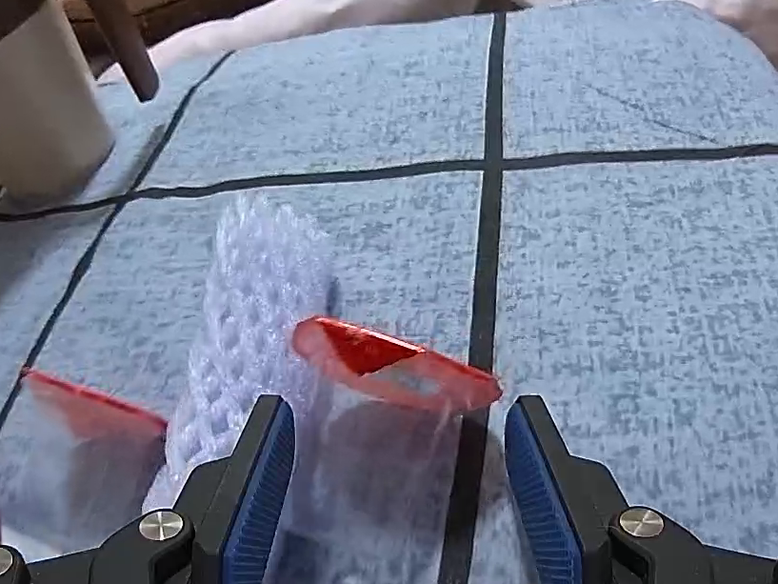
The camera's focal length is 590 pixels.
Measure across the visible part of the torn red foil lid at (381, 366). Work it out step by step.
True size: about 4.6 cm
Endpoints: (292, 337), (491, 403)
Size in the image = sqrt((491 - 292)^2 + (403 - 337)^2) = 210 px
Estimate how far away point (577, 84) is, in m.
0.223
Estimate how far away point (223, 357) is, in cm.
13.2
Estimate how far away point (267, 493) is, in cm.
9.5
